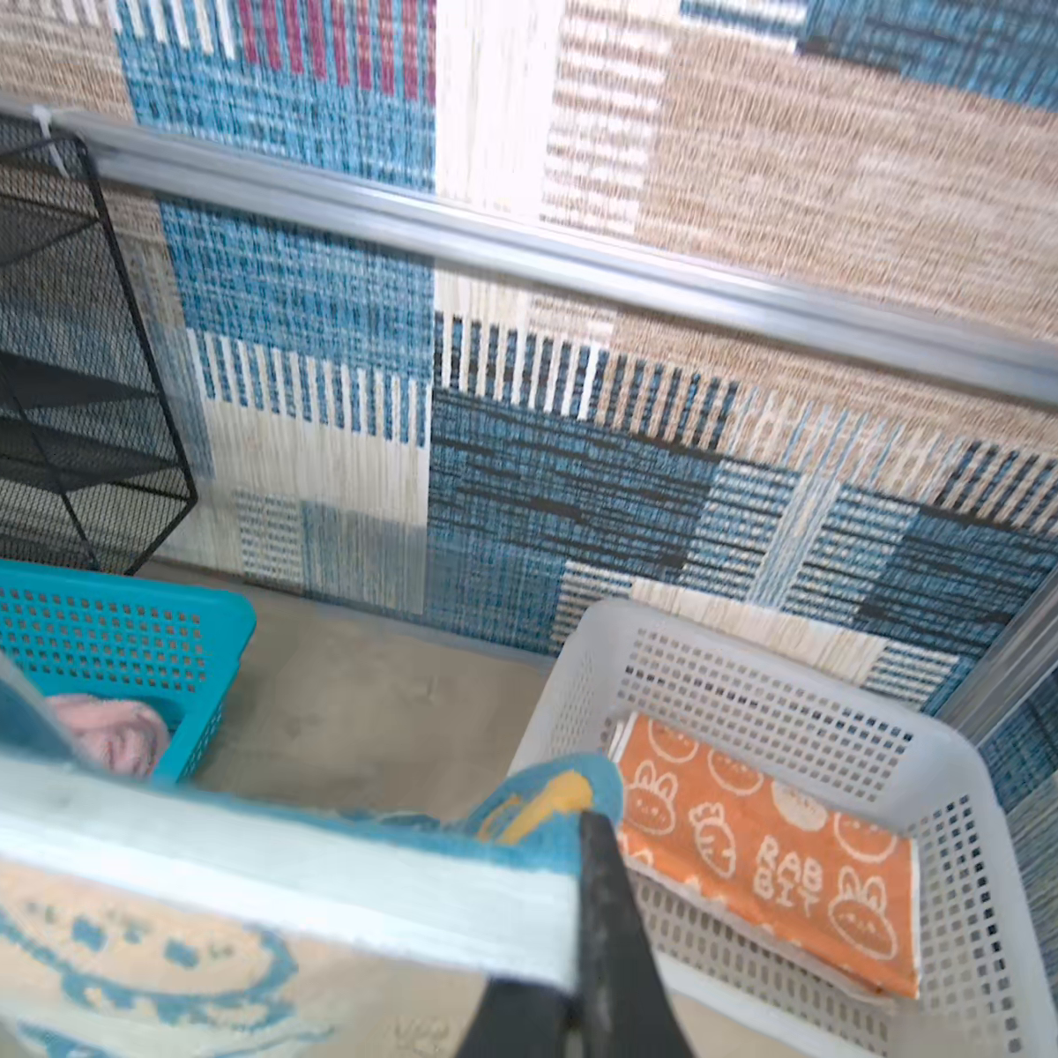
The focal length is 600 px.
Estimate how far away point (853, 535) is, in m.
0.527
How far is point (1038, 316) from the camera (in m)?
0.404
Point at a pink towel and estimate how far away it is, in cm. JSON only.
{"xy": [119, 733], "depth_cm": 42.7}
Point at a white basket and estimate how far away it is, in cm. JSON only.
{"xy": [866, 755], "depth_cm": 53.0}
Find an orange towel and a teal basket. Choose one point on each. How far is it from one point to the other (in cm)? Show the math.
Orange towel: at (795, 868), depth ≈ 48.2 cm
Teal basket: at (114, 637), depth ≈ 48.4 cm
Gap across the image ≈ 58.0 cm
Depth gap = 48.4 − 48.2 = 0.2 cm
Total distance = √(gap across the image² + depth gap²) = √(58.0² + 0.2²) = 58.0 cm
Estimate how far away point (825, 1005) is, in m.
0.429
